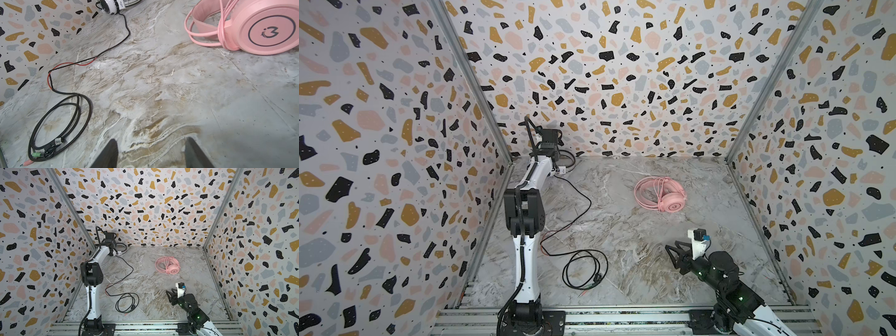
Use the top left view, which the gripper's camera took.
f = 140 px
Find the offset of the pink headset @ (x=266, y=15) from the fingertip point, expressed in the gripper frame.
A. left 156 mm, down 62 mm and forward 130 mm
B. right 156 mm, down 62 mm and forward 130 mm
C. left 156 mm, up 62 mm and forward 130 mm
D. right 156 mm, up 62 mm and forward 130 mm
D
